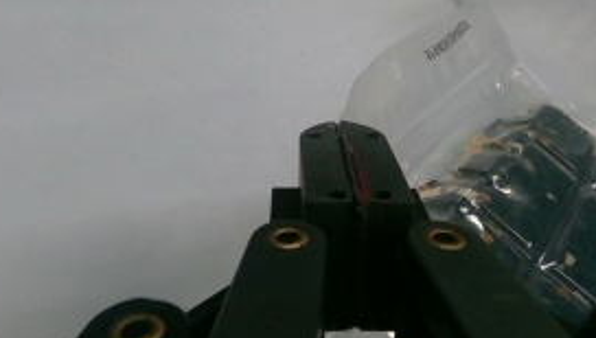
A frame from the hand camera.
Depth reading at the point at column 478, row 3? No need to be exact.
About 0.27 m.
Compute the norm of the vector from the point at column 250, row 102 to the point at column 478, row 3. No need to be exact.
Estimated: 0.16 m.
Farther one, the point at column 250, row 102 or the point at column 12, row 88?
The more distant is the point at column 250, row 102.
